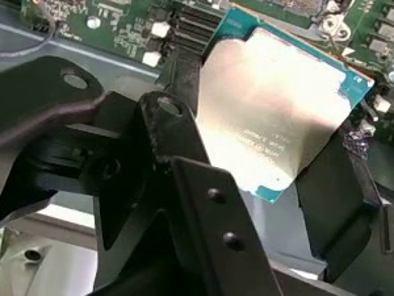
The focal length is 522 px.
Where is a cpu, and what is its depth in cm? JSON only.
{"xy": [272, 100], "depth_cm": 14.4}
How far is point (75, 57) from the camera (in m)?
0.320
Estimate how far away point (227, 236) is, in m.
0.079
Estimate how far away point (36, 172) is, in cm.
10.2
